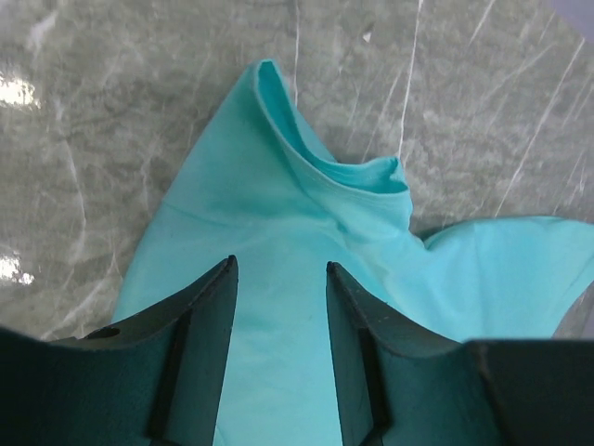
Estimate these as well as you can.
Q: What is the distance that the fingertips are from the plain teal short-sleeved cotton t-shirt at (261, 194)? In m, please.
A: 0.095
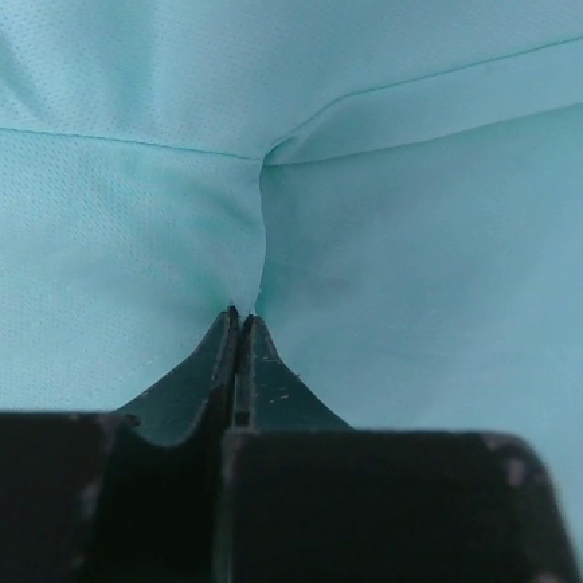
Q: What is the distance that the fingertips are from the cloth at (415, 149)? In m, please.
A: 0.078
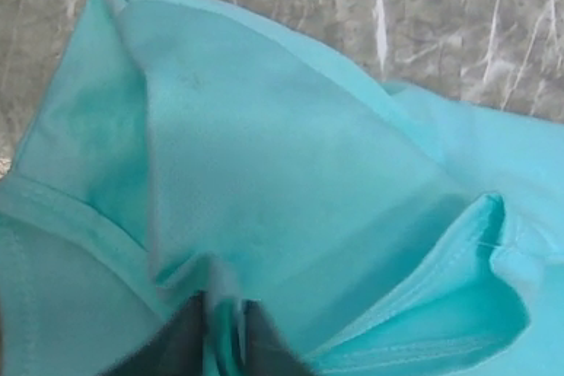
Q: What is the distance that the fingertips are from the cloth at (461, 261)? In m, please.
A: 0.138
